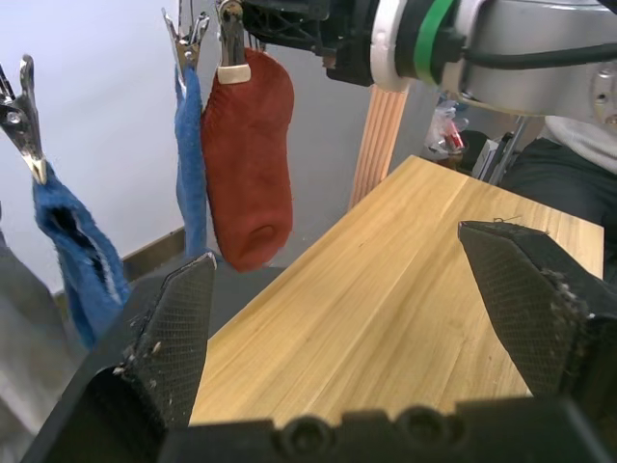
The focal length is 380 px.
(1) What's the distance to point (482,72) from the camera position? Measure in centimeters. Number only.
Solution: 18
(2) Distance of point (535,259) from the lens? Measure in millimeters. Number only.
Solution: 72
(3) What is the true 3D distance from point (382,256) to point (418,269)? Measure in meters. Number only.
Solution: 0.04
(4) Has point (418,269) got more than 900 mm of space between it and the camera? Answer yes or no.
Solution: No.
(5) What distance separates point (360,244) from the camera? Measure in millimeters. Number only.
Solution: 398
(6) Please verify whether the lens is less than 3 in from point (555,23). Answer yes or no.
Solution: No.
